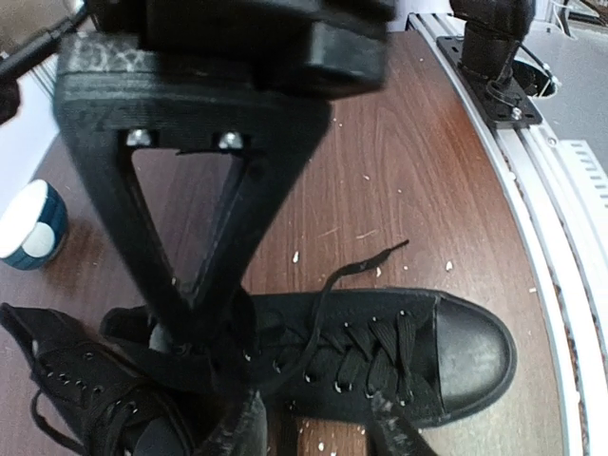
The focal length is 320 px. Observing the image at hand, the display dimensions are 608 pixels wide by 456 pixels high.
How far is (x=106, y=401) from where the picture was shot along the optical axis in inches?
6.35

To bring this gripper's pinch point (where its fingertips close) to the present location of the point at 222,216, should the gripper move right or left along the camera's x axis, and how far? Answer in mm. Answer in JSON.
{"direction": "left", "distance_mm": 26}

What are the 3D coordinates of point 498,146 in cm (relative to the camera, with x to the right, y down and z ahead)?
(18.3, -8.9, 26.9)

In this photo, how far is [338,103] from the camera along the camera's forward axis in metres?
0.337

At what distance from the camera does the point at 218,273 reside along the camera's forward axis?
8.7 cm

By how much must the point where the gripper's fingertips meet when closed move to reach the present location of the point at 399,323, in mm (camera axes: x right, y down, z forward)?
(46, -6, 72)

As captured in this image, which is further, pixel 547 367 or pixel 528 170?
pixel 528 170

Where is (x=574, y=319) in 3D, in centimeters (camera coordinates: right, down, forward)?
(19.4, 6.1, 17.6)

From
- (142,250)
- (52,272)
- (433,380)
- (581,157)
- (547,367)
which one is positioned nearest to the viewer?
(142,250)

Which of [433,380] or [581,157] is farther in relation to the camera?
[581,157]

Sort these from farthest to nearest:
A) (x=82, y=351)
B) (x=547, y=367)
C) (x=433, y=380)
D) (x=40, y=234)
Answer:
(x=40, y=234) → (x=82, y=351) → (x=547, y=367) → (x=433, y=380)

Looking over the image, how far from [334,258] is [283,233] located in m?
0.049

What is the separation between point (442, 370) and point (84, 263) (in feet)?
1.161

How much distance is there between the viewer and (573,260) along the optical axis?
0.197 meters

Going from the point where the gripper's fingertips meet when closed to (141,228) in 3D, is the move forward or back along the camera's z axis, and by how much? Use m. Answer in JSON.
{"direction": "back", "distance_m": 0.023}

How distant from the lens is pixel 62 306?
0.269m

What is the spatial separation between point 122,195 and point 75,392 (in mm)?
200

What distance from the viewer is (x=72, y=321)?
240 millimetres

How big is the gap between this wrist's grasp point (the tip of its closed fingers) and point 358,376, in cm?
6.3

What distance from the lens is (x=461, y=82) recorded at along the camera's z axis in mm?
323

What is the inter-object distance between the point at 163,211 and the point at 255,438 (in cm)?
27.5

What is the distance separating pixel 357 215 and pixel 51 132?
2.195 feet

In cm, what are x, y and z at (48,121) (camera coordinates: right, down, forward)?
(-56.1, -24.8, 49.0)

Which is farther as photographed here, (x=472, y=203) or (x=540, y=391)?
(x=472, y=203)

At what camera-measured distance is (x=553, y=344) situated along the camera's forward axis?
0.569 feet

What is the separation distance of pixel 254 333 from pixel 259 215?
97 mm

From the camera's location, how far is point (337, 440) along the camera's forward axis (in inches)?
6.91
